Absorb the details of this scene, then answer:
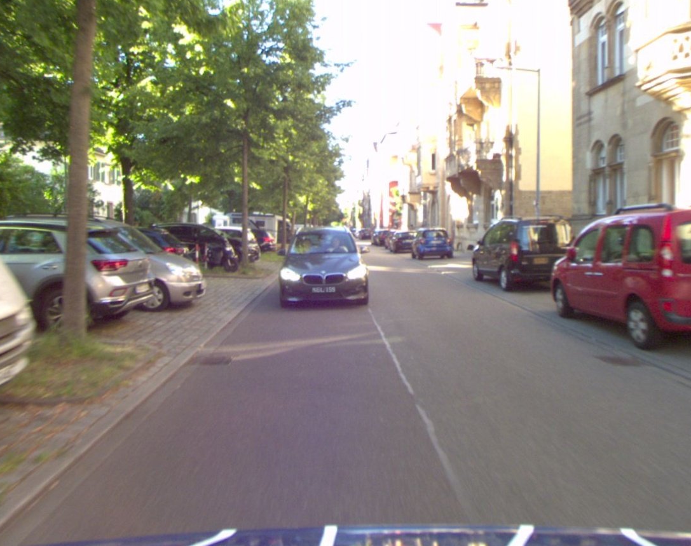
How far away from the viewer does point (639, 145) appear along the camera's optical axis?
46.4 feet

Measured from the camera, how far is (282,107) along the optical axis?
55.1 feet

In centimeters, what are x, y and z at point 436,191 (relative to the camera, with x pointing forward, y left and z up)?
(4100, -642, 592)

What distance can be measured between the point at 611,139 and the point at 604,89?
1.39 metres

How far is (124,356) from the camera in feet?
24.0

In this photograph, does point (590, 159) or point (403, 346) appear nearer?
point (403, 346)

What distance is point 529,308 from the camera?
40.1ft

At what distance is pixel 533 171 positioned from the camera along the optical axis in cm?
2461

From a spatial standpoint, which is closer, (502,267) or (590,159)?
(502,267)

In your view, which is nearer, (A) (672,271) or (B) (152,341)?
(A) (672,271)

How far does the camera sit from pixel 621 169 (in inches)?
600

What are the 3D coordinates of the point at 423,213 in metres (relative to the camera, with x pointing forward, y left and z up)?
(48.59, -6.45, 5.10)

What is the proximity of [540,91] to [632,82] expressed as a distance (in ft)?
20.2

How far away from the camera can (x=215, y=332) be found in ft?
31.4

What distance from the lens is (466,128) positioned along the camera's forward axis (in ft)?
94.4

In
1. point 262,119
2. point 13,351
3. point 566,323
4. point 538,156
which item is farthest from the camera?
point 538,156

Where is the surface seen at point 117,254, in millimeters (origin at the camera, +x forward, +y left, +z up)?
(8685, 3454, 293)

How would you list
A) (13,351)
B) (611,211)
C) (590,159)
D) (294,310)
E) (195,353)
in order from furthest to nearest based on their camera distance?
(590,159) > (611,211) > (294,310) > (195,353) > (13,351)

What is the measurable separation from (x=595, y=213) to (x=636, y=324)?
33.2 ft

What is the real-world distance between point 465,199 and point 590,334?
23828 mm

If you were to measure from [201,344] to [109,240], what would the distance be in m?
2.18

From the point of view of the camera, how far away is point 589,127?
1686 centimetres

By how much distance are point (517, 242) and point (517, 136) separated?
12427mm
